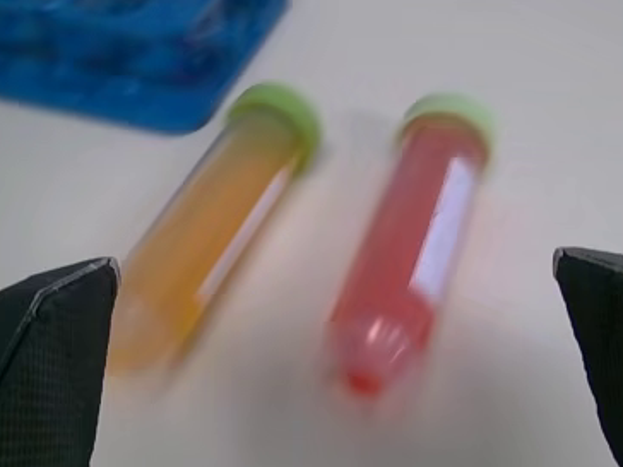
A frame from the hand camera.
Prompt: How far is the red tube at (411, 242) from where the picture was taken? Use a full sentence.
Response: The z-distance from the camera to the red tube at (411, 242) is 19.3 centimeters.

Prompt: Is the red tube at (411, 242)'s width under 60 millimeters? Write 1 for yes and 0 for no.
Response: 1

